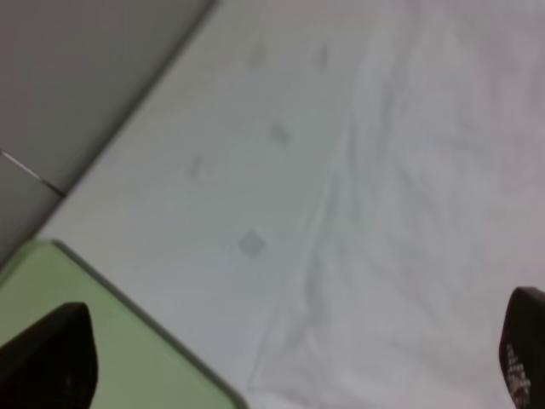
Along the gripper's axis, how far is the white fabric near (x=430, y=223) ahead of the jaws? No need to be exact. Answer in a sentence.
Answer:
The white fabric lies ahead of the gripper tips, along the gripper axis, by 30 cm.
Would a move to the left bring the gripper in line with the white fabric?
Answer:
No.
